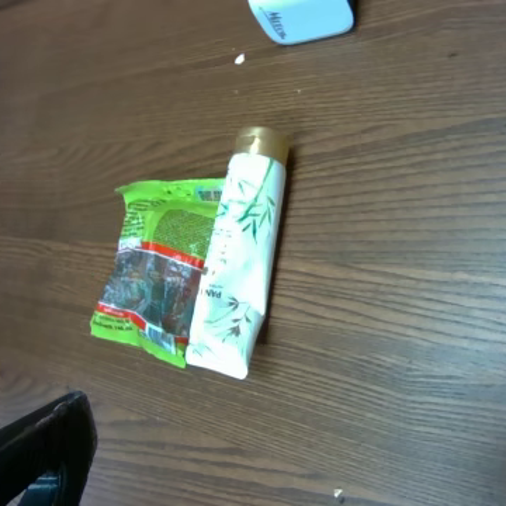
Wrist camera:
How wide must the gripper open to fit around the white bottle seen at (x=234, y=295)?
about 5.2 centimetres
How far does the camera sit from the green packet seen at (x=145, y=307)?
about 42.0 centimetres
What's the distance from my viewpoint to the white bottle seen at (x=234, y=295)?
about 36.9 centimetres
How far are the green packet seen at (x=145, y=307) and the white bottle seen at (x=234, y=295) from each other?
about 10.5 centimetres
